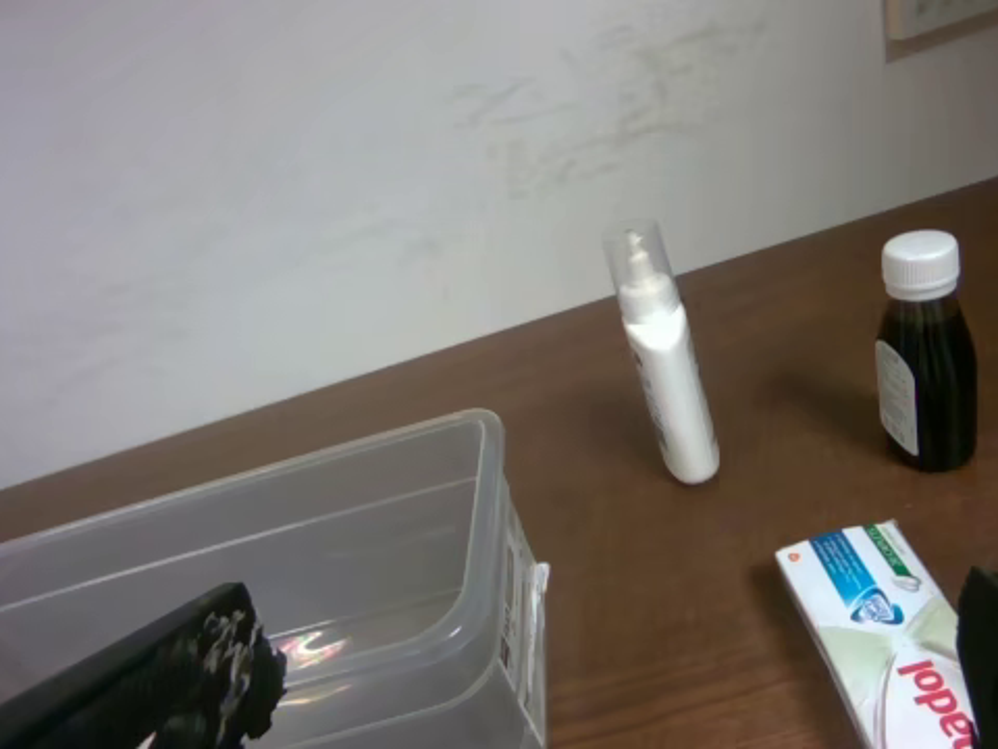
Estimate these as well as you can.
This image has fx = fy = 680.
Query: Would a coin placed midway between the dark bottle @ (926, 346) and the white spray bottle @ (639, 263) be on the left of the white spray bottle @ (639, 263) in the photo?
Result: no
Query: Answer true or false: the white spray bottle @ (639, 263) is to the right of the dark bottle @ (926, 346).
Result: false
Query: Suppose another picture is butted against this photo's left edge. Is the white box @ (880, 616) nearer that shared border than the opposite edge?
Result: no
